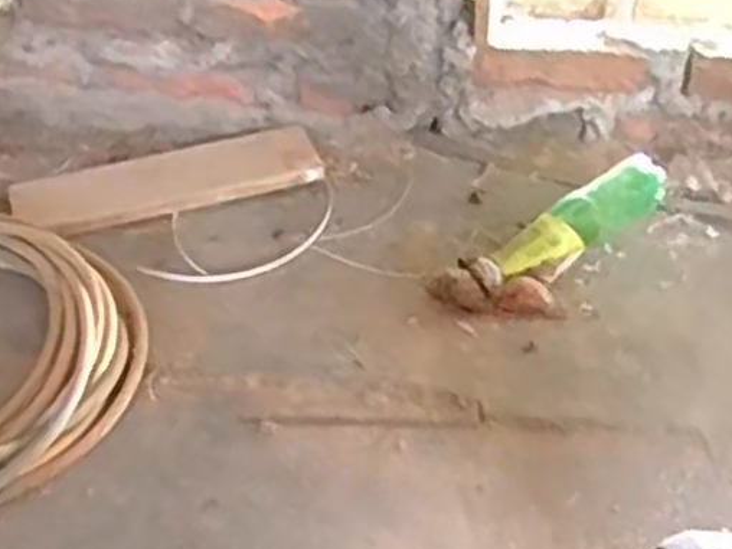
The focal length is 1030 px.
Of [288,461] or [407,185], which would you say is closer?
[288,461]

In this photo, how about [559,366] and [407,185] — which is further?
[407,185]

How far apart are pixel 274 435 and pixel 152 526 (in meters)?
0.139

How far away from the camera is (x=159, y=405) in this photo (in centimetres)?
91.4

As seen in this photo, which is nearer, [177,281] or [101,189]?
[177,281]

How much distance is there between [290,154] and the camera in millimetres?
1205

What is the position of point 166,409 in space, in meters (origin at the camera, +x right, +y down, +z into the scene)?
(-0.181, 0.122, 0.911)

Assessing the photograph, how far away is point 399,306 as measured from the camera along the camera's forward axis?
3.345 ft

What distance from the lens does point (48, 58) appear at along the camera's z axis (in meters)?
1.223

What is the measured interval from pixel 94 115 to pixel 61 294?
385mm

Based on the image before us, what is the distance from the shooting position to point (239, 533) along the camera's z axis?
81.4cm

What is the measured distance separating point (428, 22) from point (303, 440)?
538 mm

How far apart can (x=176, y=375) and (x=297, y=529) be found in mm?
210

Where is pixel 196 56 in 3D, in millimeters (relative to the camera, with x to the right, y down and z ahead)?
(-198, -250, 1210)

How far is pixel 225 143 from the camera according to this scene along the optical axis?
4.012 feet

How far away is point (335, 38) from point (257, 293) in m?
0.332

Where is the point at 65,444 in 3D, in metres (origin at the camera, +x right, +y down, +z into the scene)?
(-0.259, 0.146, 0.856)

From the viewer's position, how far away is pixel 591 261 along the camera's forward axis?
42.19 inches

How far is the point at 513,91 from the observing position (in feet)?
4.022

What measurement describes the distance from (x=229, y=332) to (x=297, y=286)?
0.094 meters

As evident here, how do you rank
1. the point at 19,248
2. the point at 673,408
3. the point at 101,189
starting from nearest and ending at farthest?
the point at 673,408 → the point at 19,248 → the point at 101,189

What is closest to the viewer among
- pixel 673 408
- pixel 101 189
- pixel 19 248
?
pixel 673 408

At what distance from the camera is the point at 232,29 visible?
1194 mm
